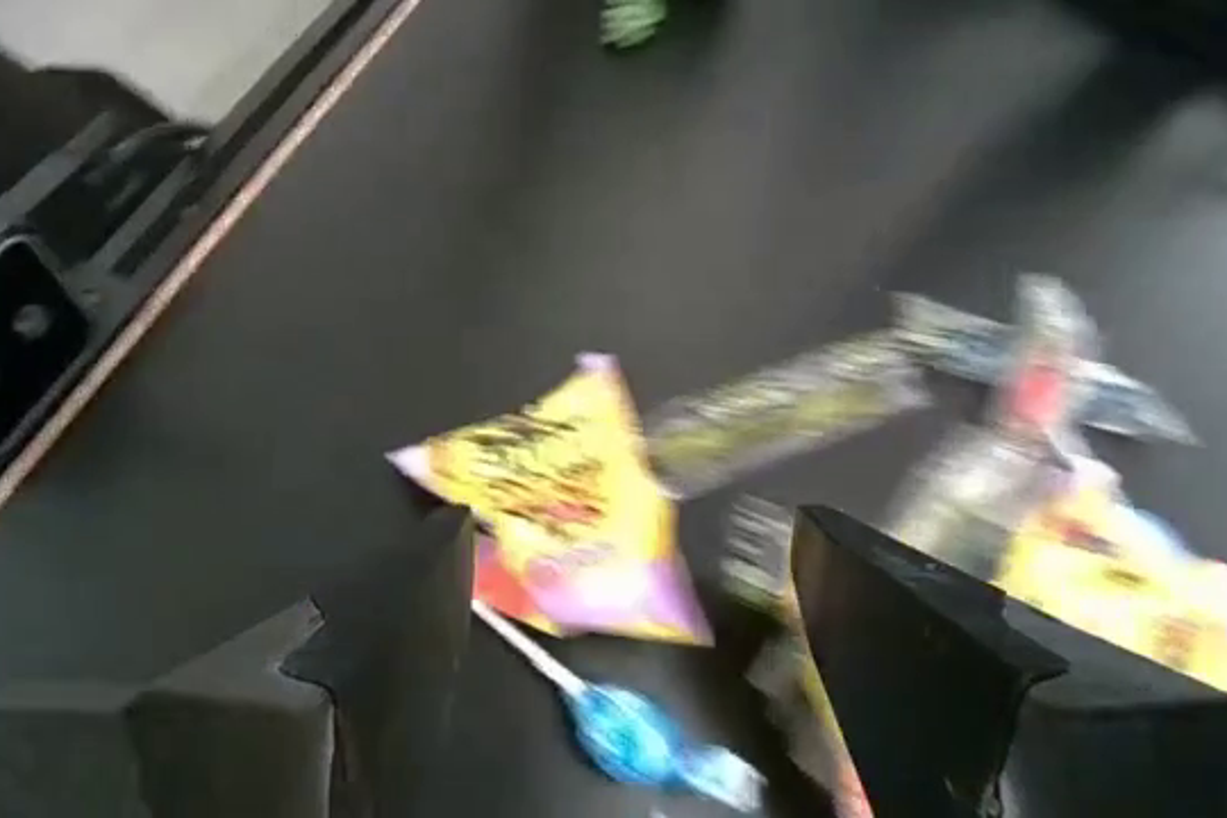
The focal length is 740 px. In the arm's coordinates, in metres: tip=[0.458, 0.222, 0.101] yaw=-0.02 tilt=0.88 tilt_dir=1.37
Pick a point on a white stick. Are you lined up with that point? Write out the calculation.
White stick: at (530, 648)
Spot straight below the gripper: (530, 650)
Error right in the image ~ 0.000 m
Error up in the image ~ 0.000 m
Image right, in the arm's axes = (cos(yaw), sin(yaw)) = (cos(-0.02), sin(-0.02)) = (1.000, -0.020)
Image up, in the arm's axes = (-sin(yaw), cos(yaw)) = (0.020, 1.000)
Move = error right * image right + error up * image up = 0.000 * (1.000, -0.020) + 0.000 * (0.020, 1.000) = (0.000, 0.000) m
Target = tip + move = (0.458, 0.222) + (0.000, 0.000) = (0.458, 0.222) m
Distance to move = sqrt(0.000**2 + 0.000**2) = 0.000 m
Lined up (within 0.02 m)? 0.000 < 0.02, so yes
